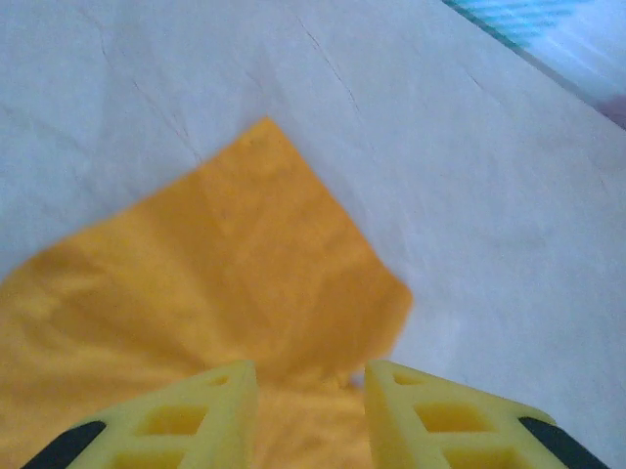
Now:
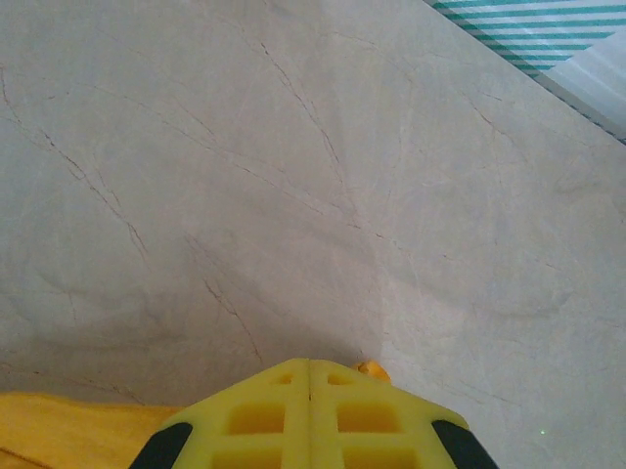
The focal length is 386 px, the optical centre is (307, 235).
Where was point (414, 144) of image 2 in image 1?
[420, 100]
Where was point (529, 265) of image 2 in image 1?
[518, 202]
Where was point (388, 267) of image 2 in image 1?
[402, 197]
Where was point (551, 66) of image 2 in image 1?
[529, 42]
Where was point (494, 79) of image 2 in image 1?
[483, 51]
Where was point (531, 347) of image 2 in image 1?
[523, 271]
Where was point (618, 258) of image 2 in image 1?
[593, 201]
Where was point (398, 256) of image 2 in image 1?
[410, 189]
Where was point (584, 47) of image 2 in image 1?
[554, 24]
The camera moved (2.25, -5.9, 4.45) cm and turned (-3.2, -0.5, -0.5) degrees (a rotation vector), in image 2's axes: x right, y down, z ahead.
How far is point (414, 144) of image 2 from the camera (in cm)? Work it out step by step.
Match in image 1: (420, 100)
Lens distortion: small
With the camera's turn undone = (420, 100) rotated by (3.2, 0.5, 0.5) degrees = (427, 76)
Parallax in y = 76 − 144 = -68 px
Pixels from centre = 76 − 235 = -159 px
Depth = (focal length × move down − pixels from centre × move ahead) ÷ parallax = (386 × (-5.9) − (-159) × 4.45) ÷ (-68) = (-2277.4 − (-707.55)) ÷ (-68) = -1569.85 ÷ (-68) = 23.1 cm
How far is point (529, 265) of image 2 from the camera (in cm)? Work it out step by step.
Match in image 1: (518, 202)
Lens distortion: small
With the camera's turn undone = (518, 202) rotated by (3.2, 0.5, 0.5) degrees = (524, 182)
Parallax in y = 182 − 265 = -83 px
Pixels from centre = 182 − 235 = -53 px
Depth = (focal length × move down − pixels from centre × move ahead) ÷ parallax = (386 × (-5.9) − (-53) × 4.45) ÷ (-83) = (-2277.4 − (-235.85)) ÷ (-83) = -2041.55 ÷ (-83) = 24.6 cm
